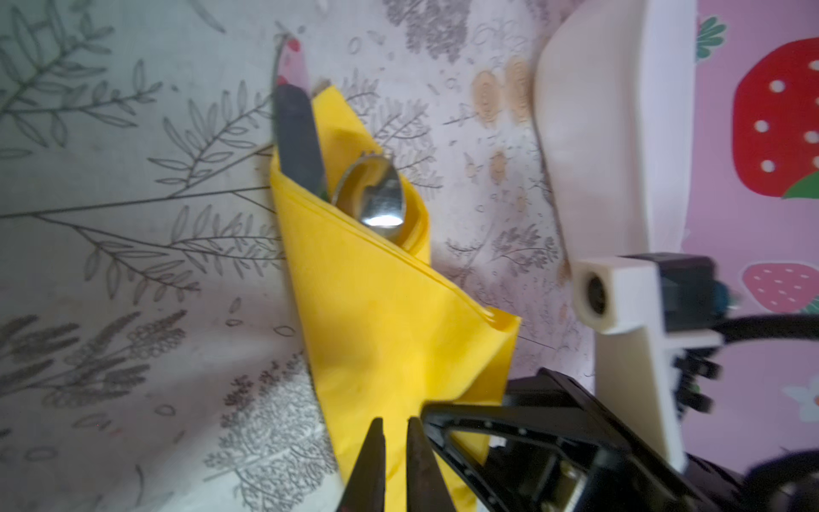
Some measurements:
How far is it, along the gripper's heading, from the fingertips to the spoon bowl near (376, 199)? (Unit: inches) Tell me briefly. Looks like 1.7 inches.
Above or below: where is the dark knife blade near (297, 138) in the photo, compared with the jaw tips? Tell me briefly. In the photo, the dark knife blade near (297, 138) is above the jaw tips.
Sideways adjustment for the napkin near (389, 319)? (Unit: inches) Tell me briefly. 0.1 inches left, more or less.
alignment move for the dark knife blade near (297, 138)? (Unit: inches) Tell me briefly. I'd say 1.3 inches left and 3.2 inches up.
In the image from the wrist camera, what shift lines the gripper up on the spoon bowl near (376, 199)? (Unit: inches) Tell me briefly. It needs 0.3 inches left and 2.4 inches up.
